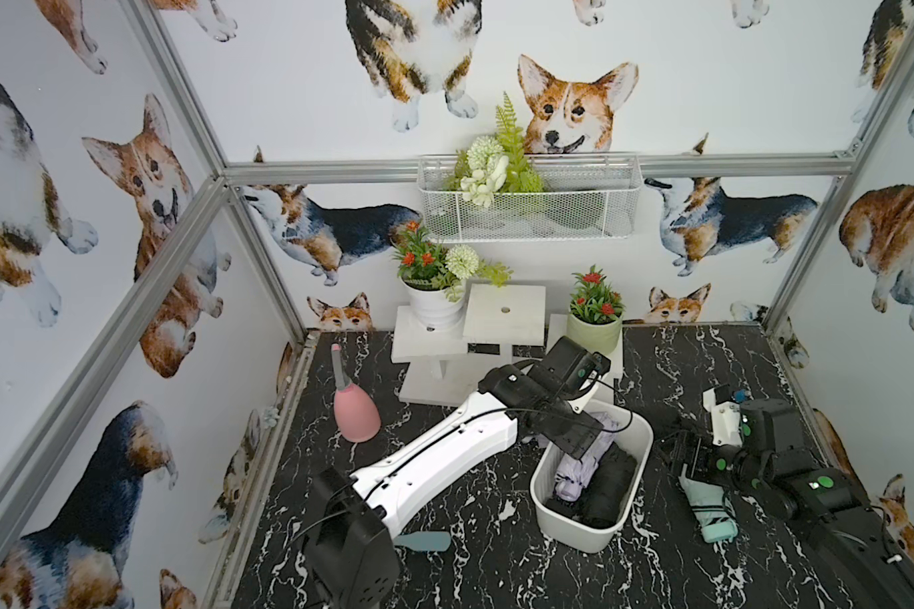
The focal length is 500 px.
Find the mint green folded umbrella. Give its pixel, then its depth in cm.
(708, 503), 90.1 cm
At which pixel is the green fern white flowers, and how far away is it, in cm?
(490, 165), 80.7 cm
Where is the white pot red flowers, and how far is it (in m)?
(432, 282), 0.905 m
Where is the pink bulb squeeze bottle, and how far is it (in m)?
(358, 419), 0.998 m
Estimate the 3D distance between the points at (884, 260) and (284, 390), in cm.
128.4
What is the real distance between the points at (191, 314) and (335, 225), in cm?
33.2
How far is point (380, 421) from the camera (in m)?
1.061
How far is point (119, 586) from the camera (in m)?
0.694
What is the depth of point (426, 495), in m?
0.504
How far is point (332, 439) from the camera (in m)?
1.042
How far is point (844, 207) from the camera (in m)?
1.006
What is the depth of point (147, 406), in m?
0.750
